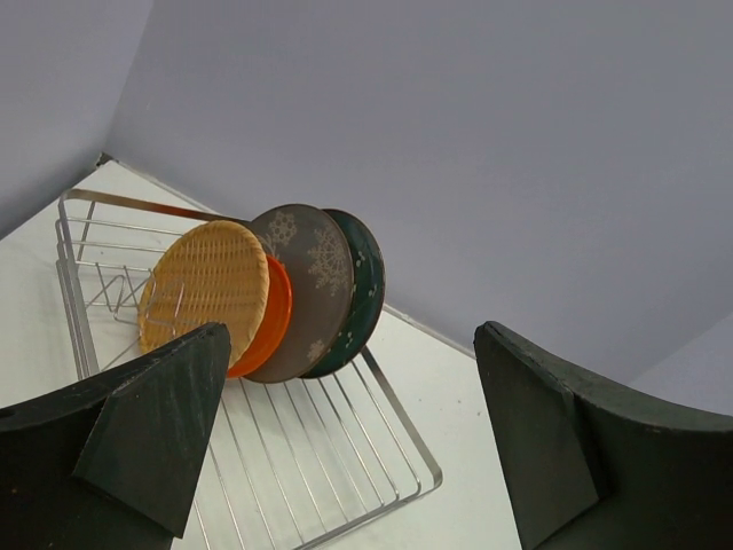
Question: Are my jaws positioned on the right of the grey deer-print plate located at (296, 234)?
Answer: Yes.

Question: In image terms, is the needed movement of the orange plate located at (278, 309) to the left or to the right to align it with the gripper?
Answer: Right.

Question: left or right: which way should the tan woven-textured plate located at (212, 277) move to be centred horizontally in the shot?
Answer: Right.

Question: Assess: does a 10 in forward motion of the gripper take the fingertips past the tan woven-textured plate located at (212, 277)?
Answer: Yes.

Question: If we drive the gripper forward 6.3 in, do the fingertips stop short of the point where they'd be even with the grey deer-print plate located at (296, 234)?
Answer: Yes.

